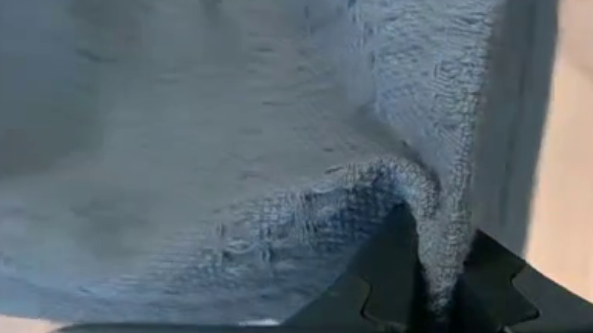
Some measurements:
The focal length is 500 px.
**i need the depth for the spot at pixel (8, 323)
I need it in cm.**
20.4

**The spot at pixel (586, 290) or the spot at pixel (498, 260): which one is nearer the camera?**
spot at pixel (498, 260)

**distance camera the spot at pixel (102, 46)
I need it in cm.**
21.5

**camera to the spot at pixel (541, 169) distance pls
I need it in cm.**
22.1

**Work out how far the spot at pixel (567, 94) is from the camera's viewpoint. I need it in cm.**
22.7

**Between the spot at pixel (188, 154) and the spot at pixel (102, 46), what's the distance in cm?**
5.9

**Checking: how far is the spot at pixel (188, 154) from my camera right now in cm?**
20.2

